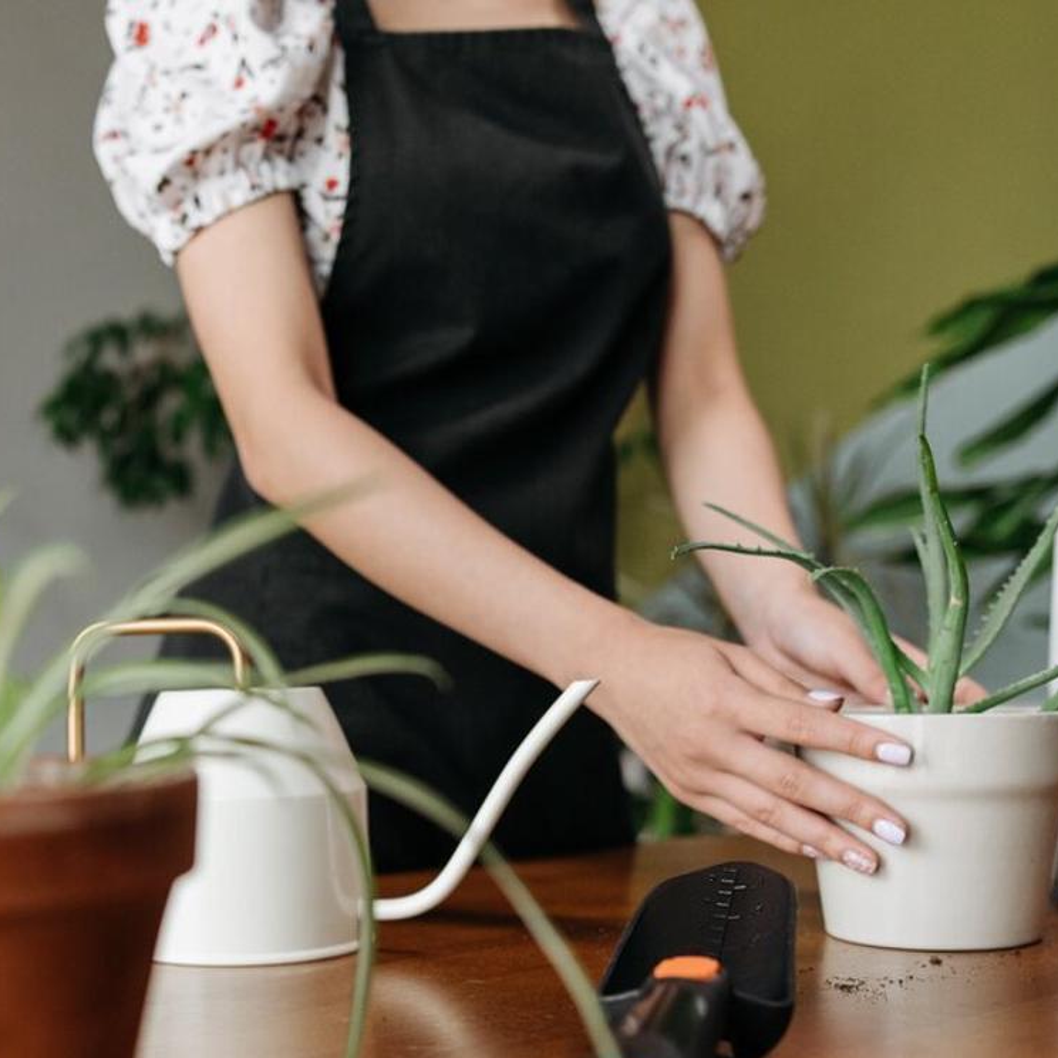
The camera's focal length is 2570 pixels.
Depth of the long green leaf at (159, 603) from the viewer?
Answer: 82.6 centimeters or so.
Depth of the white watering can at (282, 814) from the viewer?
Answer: 123.4 centimeters or so.
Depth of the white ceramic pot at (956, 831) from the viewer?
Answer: 128.1 centimeters or so.
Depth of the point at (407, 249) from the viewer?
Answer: 192.0 centimeters or so.
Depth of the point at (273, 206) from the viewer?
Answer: 179.9 centimeters or so.
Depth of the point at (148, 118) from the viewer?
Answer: 181.1 centimeters or so.
